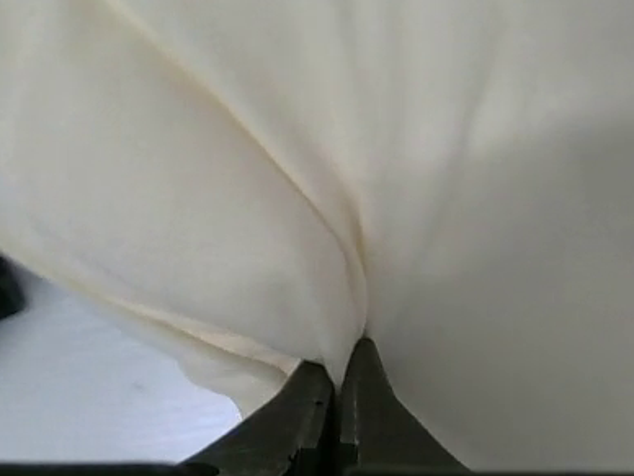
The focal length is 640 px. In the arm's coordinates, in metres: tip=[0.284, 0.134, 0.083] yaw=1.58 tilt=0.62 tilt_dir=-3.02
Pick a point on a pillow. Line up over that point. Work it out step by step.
Pillow: at (569, 131)
Where the gripper would land: (361, 305)
Gap right in the image ≈ 0.056 m
Gap up in the image ≈ 0.048 m
Image right, in the arm's axes = (cos(yaw), sin(yaw)) = (cos(1.58), sin(1.58)) = (-0.009, 1.000)
Image up, in the arm's axes = (-sin(yaw), cos(yaw)) = (-1.000, -0.009)
Move = gap right × image right + gap up × image up = 0.056 × (-0.009, 1.000) + 0.048 × (-1.000, -0.009) = (-0.049, 0.056) m
Goal = tip + move = (0.284, 0.134) + (-0.049, 0.056) = (0.235, 0.190) m
Distance to move = √((-0.049)² + 0.056²) = 0.074 m
Lined up already (within 0.02 m)? 0.074 ≥ 0.02, so no
